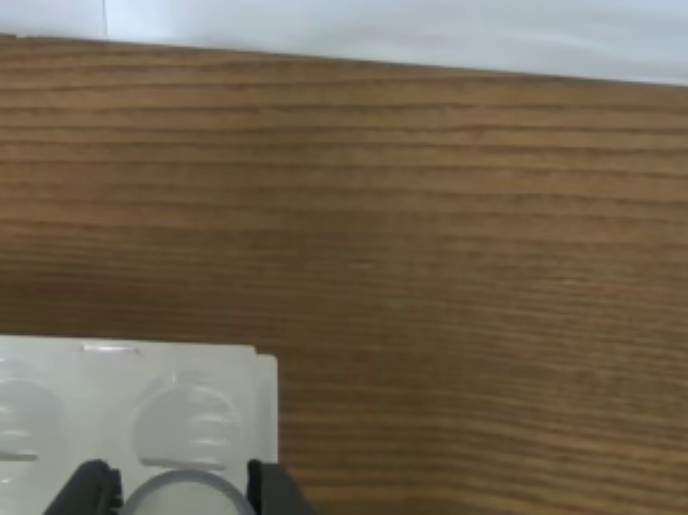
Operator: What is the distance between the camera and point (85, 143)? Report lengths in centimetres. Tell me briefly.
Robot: From the lens, point (85, 143) is about 25.7 centimetres away.
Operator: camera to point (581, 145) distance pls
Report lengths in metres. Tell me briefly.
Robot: Seen from the camera, point (581, 145) lies at a depth of 0.297 metres.
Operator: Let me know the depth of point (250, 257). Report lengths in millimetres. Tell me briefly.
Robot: Point (250, 257) appears at a camera distance of 249 millimetres.
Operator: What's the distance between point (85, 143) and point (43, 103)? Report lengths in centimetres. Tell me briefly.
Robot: Measured point to point, point (85, 143) and point (43, 103) are 2.4 centimetres apart.
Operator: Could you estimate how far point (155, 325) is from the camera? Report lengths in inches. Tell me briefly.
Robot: Point (155, 325) sits 9.0 inches from the camera.
